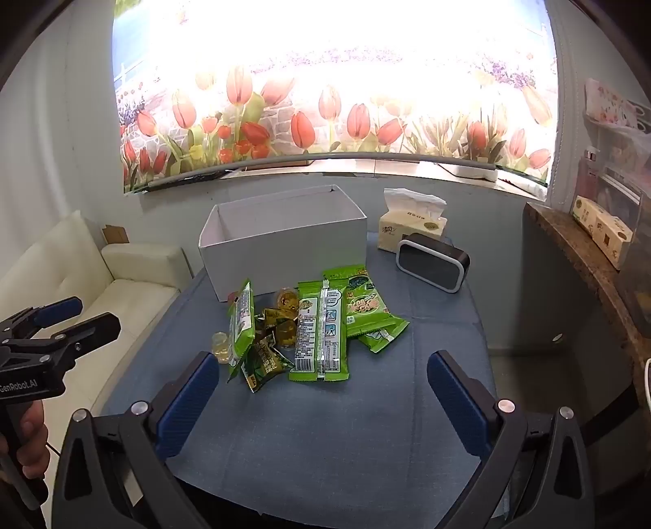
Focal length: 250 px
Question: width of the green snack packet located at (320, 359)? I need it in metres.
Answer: About 0.067 m.

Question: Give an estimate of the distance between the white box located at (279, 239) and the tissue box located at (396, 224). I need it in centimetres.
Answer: About 24.3 cm.

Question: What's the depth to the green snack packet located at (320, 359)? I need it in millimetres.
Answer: About 309 mm.

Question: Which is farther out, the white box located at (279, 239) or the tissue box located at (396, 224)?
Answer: The tissue box.

